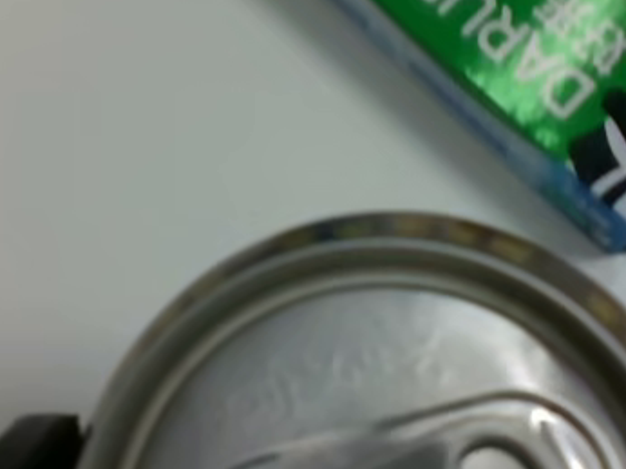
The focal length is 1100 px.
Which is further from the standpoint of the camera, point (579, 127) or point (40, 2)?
point (40, 2)

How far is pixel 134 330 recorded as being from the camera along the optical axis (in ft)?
1.23

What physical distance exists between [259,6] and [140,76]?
50mm

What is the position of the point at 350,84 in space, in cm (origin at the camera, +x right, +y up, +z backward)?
(1.3, 5.3, -38.6)

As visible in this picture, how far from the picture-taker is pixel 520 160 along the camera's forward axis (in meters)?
0.36

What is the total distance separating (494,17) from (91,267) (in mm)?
158

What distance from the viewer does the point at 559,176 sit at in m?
0.34

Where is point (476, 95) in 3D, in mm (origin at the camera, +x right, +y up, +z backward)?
(51, 44, -341)

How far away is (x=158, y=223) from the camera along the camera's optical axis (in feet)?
1.25

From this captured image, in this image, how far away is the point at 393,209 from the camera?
14.87 inches

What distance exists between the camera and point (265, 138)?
0.39 m

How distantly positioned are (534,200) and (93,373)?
0.523 feet

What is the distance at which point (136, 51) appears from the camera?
0.39 meters

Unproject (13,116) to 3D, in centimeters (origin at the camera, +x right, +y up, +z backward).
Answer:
(-10.5, 4.2, -38.9)

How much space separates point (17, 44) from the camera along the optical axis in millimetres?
395

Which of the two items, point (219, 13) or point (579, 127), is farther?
point (219, 13)

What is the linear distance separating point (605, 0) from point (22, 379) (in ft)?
0.73

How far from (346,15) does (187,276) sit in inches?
4.19

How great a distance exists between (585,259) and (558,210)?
0.061 ft

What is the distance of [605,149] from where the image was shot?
333mm
